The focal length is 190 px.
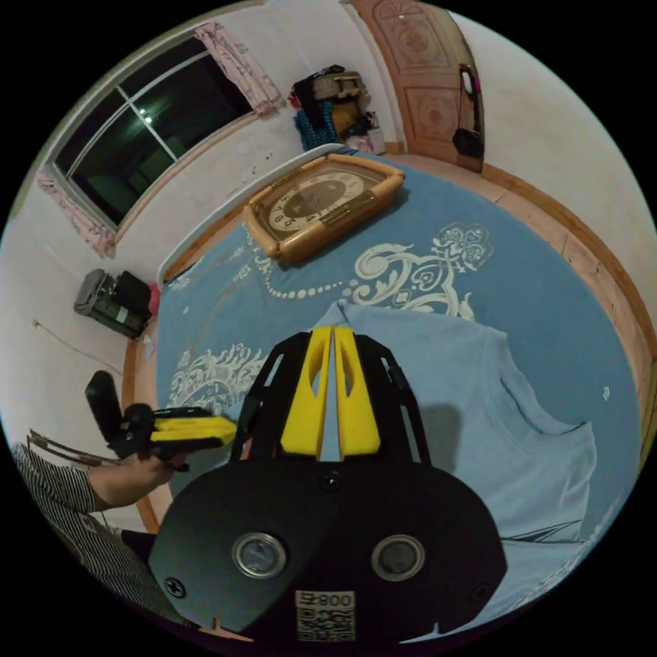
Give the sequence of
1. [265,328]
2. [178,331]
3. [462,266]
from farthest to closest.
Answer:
[178,331]
[265,328]
[462,266]

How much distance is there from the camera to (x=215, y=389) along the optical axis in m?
0.352

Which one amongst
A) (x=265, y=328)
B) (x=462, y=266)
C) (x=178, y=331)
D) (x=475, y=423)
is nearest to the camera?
(x=475, y=423)

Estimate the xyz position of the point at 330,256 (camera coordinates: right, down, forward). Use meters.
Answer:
(-0.001, -0.166, 0.381)

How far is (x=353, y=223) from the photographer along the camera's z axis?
36.8cm

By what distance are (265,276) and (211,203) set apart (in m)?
2.699

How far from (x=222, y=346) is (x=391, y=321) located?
0.356 metres

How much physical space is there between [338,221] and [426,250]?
17.8 centimetres

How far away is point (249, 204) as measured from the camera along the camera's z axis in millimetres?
515

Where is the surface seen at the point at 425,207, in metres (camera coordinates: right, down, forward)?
(0.215, -0.291, 0.348)

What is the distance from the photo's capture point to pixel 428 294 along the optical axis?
0.278 m

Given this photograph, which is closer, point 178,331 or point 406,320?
point 406,320

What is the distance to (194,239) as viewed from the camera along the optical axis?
0.551 m

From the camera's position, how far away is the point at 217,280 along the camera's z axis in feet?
1.653

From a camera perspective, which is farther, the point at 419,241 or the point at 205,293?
the point at 205,293

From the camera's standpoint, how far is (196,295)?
519 mm

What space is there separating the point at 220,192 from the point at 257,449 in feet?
10.129

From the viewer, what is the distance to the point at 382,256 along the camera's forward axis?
1.104ft

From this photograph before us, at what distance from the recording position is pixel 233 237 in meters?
0.579

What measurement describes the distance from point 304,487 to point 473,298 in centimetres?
32.3

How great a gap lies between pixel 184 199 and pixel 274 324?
2.882 meters

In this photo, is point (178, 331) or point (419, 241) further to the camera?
point (178, 331)

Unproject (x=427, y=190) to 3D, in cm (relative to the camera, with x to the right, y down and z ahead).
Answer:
(24.6, -36.9, 36.9)
